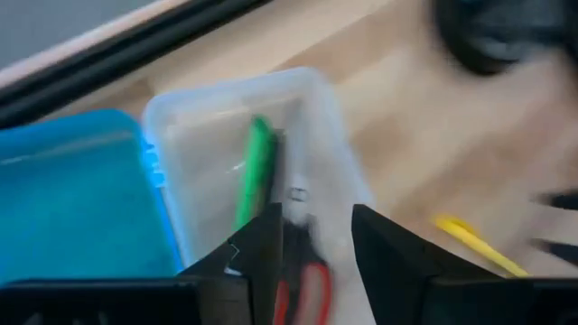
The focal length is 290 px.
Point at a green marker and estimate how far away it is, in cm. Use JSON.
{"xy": [254, 171], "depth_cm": 22.1}
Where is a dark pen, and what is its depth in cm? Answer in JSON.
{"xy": [278, 156], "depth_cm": 23.2}
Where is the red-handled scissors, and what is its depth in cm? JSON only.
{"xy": [302, 291], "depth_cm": 22.3}
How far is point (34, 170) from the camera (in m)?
0.20
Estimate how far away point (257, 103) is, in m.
0.24
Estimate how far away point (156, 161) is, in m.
0.21
